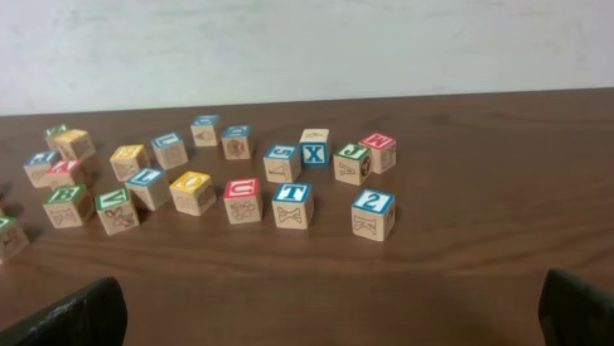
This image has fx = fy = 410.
Query: What forward advance puts the fingertips level with the wooden block at x=243, y=192?
Result: approx. 10.2in
Query: does the cube at x=375, y=203 fall within 5.2in of gripper tips
Write 1 for yes and 0 for no.
Result: 0
Query: Is the gripper to the left of the wooden block at x=243, y=192 in the image? Write 1 for yes and 0 for no.
Result: 0
